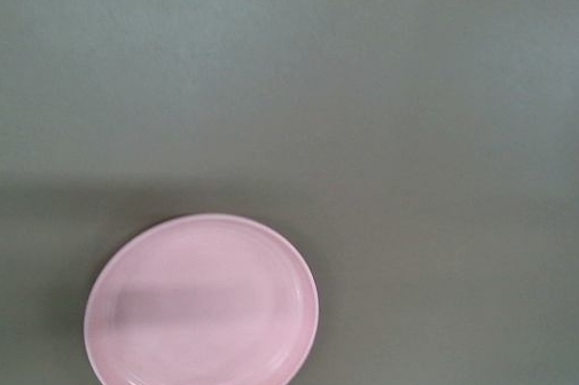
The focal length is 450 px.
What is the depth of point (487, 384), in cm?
52.0
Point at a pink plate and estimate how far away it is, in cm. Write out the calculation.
Pixel: (201, 313)
Edge pixels: (85, 319), (317, 319)
Apparent span = 317 - 85 = 232 px
True span ≈ 19.6 cm
Distance from the camera = focal length · true span / apparent span = 450 · 19.6 / 232 = 38.0 cm
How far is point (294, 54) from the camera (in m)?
0.349
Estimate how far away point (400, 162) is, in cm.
40.2
